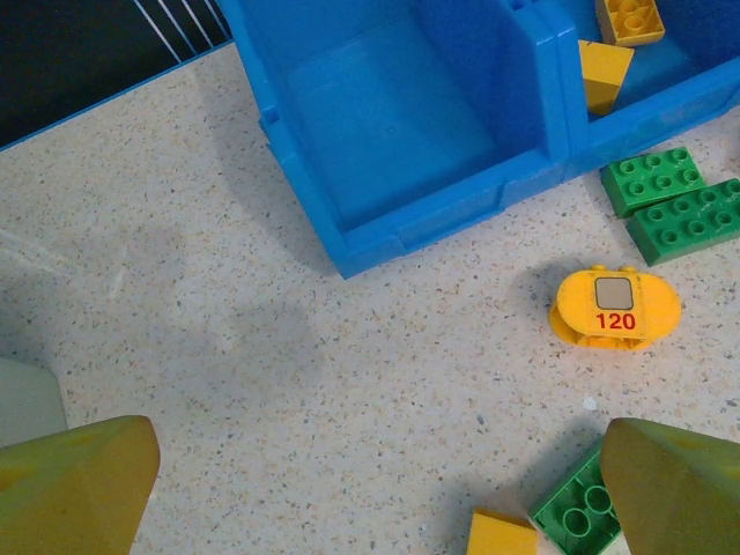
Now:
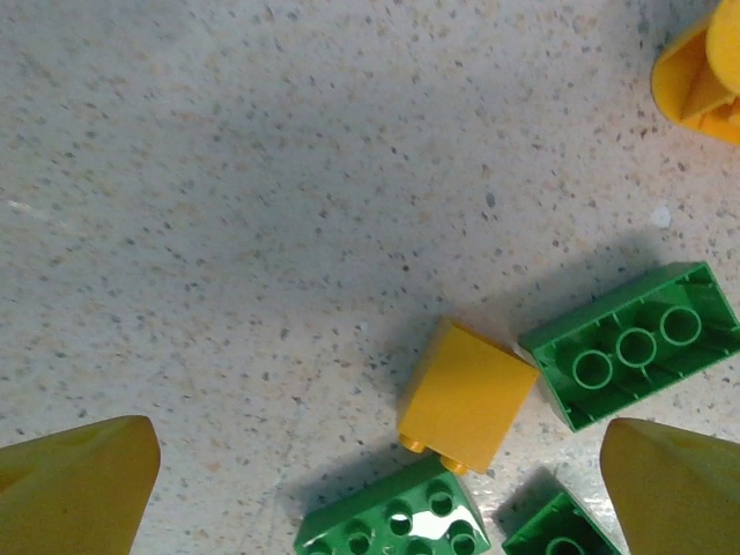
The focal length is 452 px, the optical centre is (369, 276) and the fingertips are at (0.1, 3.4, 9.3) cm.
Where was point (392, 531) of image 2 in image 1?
out of view
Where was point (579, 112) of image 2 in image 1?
[516, 353]
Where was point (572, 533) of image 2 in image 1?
out of view
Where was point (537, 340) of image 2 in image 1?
[537, 509]
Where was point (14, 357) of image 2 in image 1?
out of view
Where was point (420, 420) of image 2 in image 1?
out of view
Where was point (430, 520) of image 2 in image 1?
out of view
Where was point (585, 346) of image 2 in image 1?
[569, 505]
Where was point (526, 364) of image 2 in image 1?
[532, 530]
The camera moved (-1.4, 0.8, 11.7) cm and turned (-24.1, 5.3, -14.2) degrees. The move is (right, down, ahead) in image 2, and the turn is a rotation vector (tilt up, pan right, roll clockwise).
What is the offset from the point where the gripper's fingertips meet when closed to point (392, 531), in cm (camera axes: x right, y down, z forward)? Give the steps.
Same point in image 1: out of view, so can't triangulate
Depth ≈ 15.5 cm
Right of the camera = (x − centre x) × depth ÷ focal length = (392 − 369) × 15.5 ÷ 452 = 0.8 cm
Down from the camera = (y − centre y) × depth ÷ focal length = (531 − 276) × 15.5 ÷ 452 = 8.7 cm
Offset = (right, down, depth) − fingertips = (0.8, 8.7, 15.5) − (0.1, 3.4, 9.3) = (0.7, 5.3, 6.2) cm
Between the fingers? no
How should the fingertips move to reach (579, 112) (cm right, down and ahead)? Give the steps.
Same point in image 1: (516, 353)
Lens distortion: small
Corrected for the turn = (516, 353) rotated by (24.1, -5.3, 14.2) degrees = (472, 191)
Shift in x = 472 − 579 = -107 px
Pixels from centre = 472 − 369 = 103 px
Depth = (focal length × move right − pixels from centre × move ahead) ÷ shift = (452 × (-1.4) − 103 × 11.7) ÷ (-107) = (-632.8 − 1205.1) ÷ (-107) = -1837.9 ÷ (-107) = 17.2 cm
Right of the camera = (x − centre x) × depth ÷ focal length = (579 − 369) × 17.2 ÷ 452 = 8.0 cm
Down from the camera = (y − centre y) × depth ÷ focal length = (112 − 276) × 17.2 ÷ 452 = -6.2 cm
Offset = (right, down, depth) − fingertips = (8.0, -6.2, 17.2) − (0.1, 3.4, 9.3) = (7.9, -9.6, 7.9) cm
Between the fingers? no
